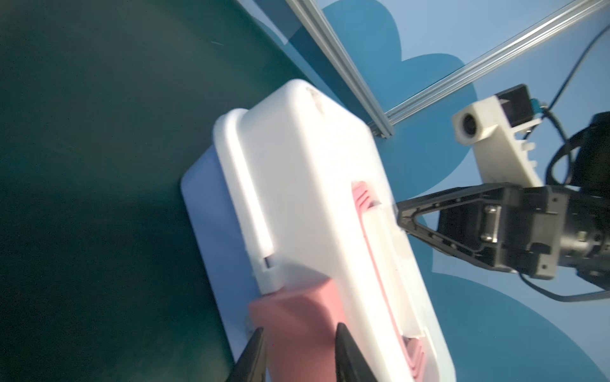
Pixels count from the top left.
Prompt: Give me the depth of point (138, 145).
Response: approximately 15.5cm

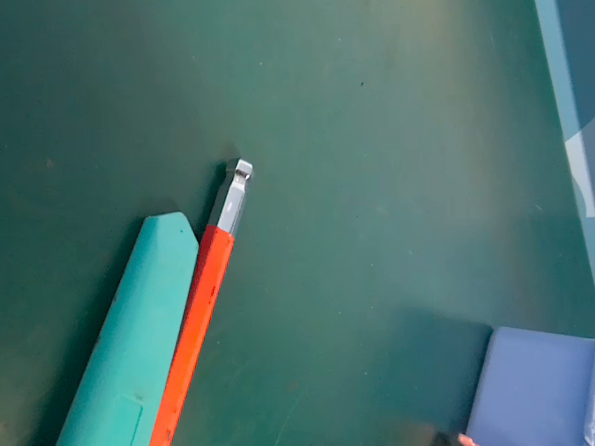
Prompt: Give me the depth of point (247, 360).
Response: approximately 19.2cm

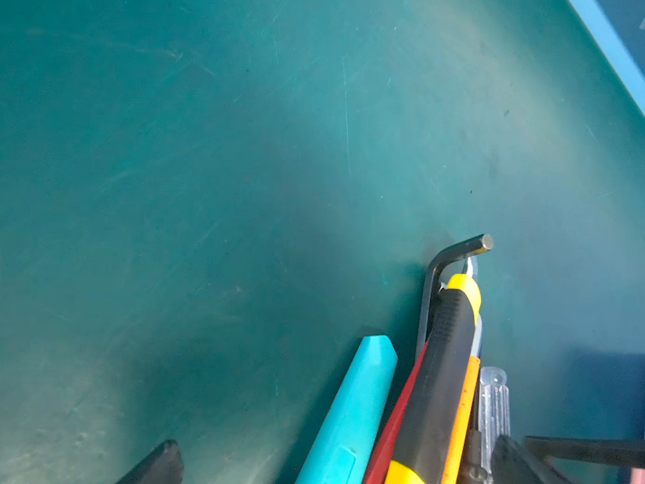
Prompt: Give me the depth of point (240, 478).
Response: approximately 12.7cm

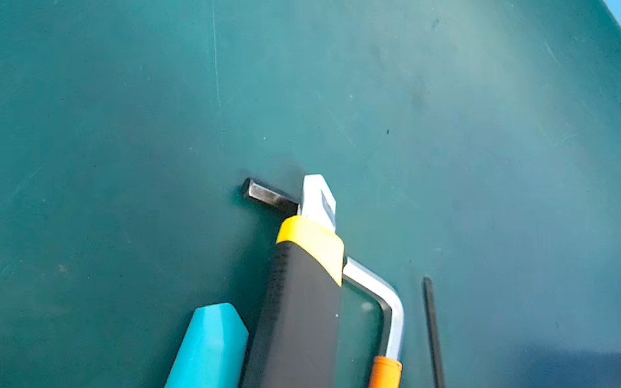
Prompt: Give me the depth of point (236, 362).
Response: approximately 14.8cm

